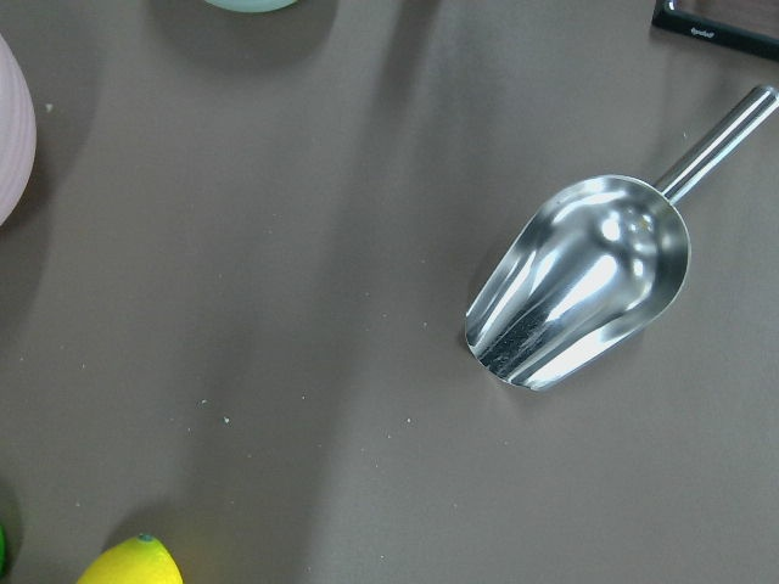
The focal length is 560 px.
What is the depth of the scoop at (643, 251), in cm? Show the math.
Actual size ~ 8.9 cm
Opposite edges: (596, 177), (674, 299)
Size in pixels = sqrt((674 - 596)**2 + (299 - 177)**2) = 145 px
Depth = focal length * actual size / size in pixels = 560 * 8.9 / 145 = 34.4 cm
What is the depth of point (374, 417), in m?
0.365
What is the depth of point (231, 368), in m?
0.367
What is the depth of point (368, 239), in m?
0.378
